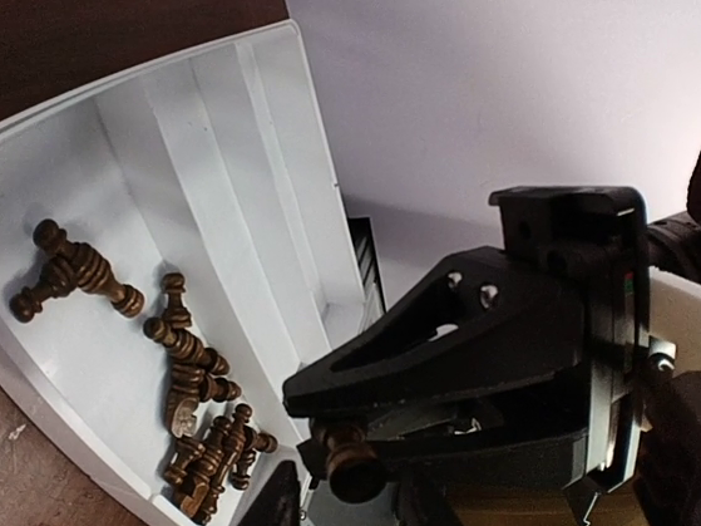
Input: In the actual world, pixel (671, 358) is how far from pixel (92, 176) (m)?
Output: 0.229
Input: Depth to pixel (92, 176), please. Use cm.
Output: 15.6
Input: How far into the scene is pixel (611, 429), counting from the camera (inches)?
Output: 4.3
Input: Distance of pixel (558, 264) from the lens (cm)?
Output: 10.4
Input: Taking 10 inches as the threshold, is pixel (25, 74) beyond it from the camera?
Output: nope
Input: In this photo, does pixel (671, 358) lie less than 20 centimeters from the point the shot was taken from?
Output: yep
